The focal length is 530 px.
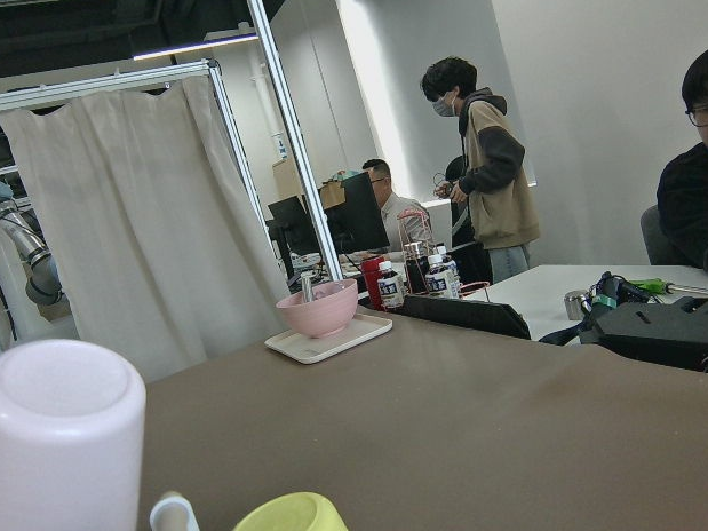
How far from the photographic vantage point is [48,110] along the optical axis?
1.804 meters

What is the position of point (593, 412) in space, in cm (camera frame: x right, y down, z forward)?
(25.6, 15.8, 56.6)

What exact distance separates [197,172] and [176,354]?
651 mm

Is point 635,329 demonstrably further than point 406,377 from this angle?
No

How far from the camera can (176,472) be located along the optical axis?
730 millimetres

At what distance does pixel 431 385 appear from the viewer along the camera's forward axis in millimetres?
767

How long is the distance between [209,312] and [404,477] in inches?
57.40

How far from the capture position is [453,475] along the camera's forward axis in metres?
0.528

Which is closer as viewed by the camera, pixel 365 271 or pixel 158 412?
pixel 158 412

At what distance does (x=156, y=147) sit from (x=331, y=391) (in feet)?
4.428

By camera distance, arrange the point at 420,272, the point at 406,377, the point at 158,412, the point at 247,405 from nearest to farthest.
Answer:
the point at 406,377, the point at 247,405, the point at 158,412, the point at 420,272

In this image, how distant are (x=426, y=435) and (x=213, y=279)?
1416 millimetres

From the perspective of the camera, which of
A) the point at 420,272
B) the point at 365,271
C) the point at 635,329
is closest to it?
the point at 635,329

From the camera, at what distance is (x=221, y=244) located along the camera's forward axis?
6.321 feet

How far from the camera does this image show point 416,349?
942mm

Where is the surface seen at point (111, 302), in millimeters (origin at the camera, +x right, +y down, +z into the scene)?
(-815, 125, 1783)

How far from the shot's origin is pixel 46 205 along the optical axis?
5.673 ft

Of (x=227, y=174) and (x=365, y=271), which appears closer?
(x=365, y=271)

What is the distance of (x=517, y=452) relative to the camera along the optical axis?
535mm

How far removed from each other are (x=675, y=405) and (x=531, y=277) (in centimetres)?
111.8

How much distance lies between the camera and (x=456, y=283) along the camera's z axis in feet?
4.024

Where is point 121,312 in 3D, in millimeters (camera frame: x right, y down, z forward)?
(-784, 160, 1792)

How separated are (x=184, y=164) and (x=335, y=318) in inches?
40.37
